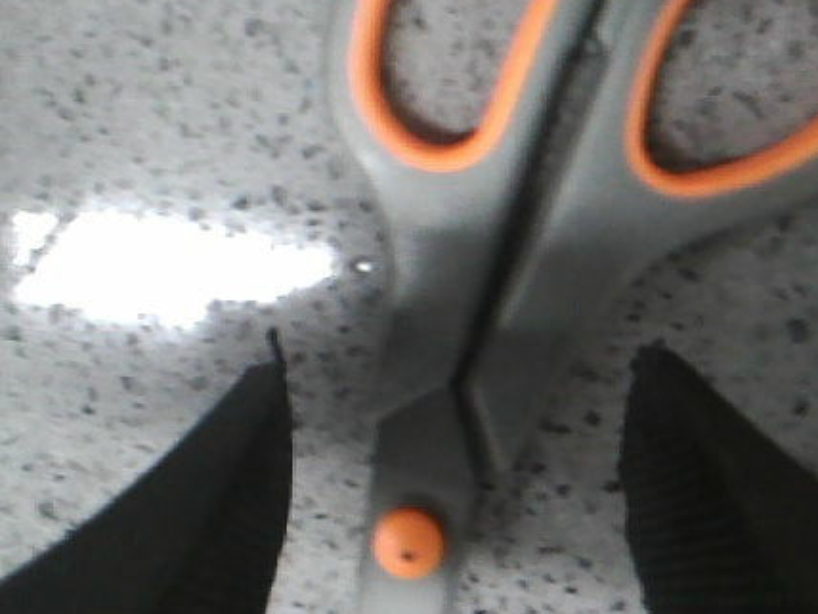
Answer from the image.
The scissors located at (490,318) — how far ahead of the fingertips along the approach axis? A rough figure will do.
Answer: 2 centimeters forward.
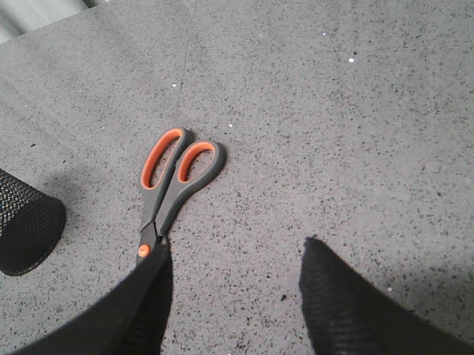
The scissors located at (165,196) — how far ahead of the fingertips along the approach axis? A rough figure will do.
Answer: 18 centimeters forward.
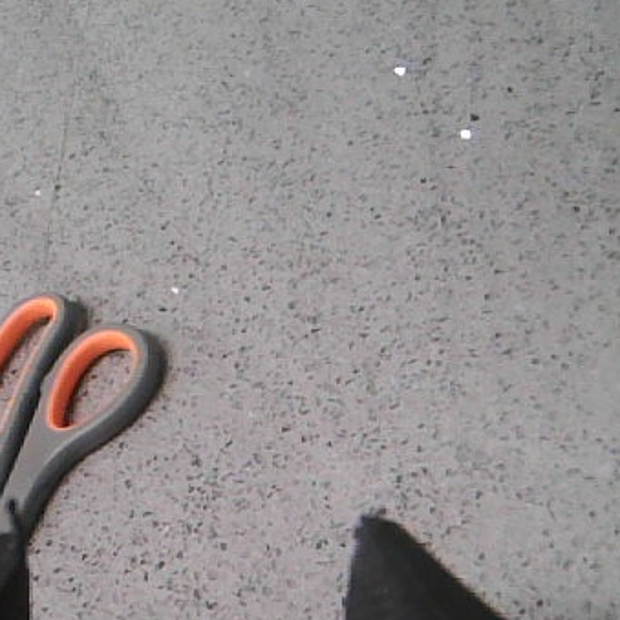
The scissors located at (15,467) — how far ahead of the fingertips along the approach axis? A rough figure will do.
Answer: 18 centimeters forward.
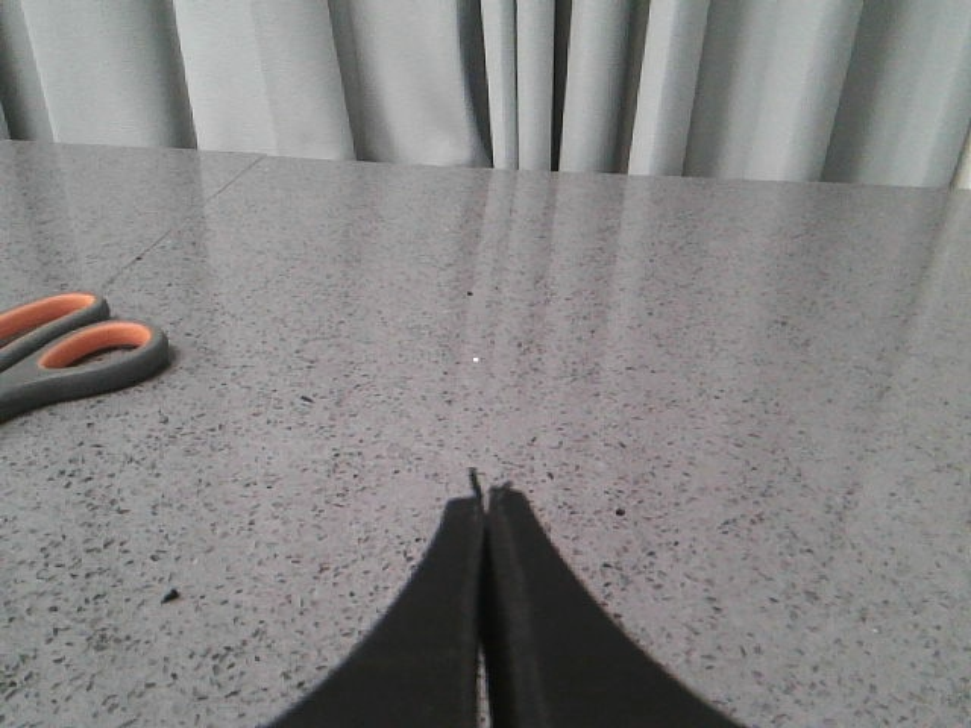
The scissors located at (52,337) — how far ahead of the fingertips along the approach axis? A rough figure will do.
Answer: 19 centimeters forward.
